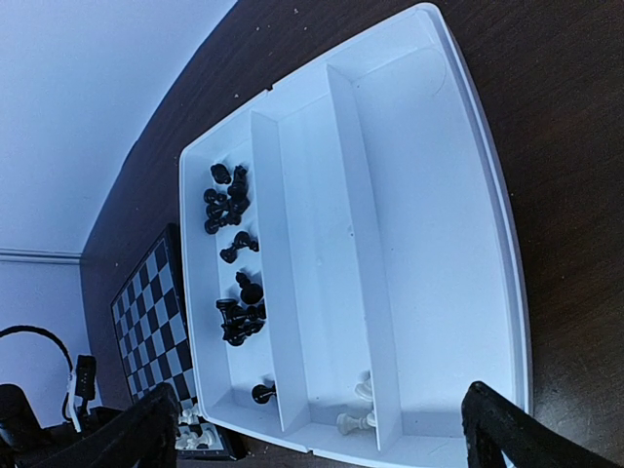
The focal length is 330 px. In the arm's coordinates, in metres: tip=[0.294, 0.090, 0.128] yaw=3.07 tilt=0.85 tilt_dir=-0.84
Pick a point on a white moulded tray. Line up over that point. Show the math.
White moulded tray: at (386, 263)
Going straight down, the gripper lands at: (444, 341)
Error right in the picture ≈ -0.038 m
Error up in the picture ≈ 0.048 m
Picture right, in the arm's axes = (cos(yaw), sin(yaw)) = (cos(3.07), sin(3.07)) = (-0.997, 0.072)
Picture up, in the arm's axes = (-sin(yaw), cos(yaw)) = (-0.072, -0.997)
Move = error right × picture right + error up × picture up = -0.038 × (-0.997, 0.072) + 0.048 × (-0.072, -0.997) = (0.034, -0.051) m
New position = tip + move = (0.294, 0.090) + (0.034, -0.051) = (0.328, 0.039) m
Distance to move = √(0.034² + (-0.051)²) = 0.061 m
Lined up before the move (within 0.02 m)? 0.061 ≥ 0.02, so no
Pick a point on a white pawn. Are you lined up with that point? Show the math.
White pawn: at (347, 423)
Going straight down, the gripper lands at: (444, 341)
Error right in the picture ≈ -0.064 m
Error up in the picture ≈ -0.064 m
Picture right, in the arm's axes = (cos(yaw), sin(yaw)) = (cos(3.07), sin(3.07)) = (-0.997, 0.072)
Picture up, in the arm's axes = (-sin(yaw), cos(yaw)) = (-0.072, -0.997)
Move = error right × picture right + error up × picture up = -0.064 × (-0.997, 0.072) + (-0.064) × (-0.072, -0.997) = (0.068, 0.059) m
New position = tip + move = (0.294, 0.090) + (0.068, 0.059) = (0.362, 0.149) m
Distance to move = √(0.068² + 0.059²) = 0.090 m
Lined up (within 0.02 m)? 0.090 ≥ 0.02, so no
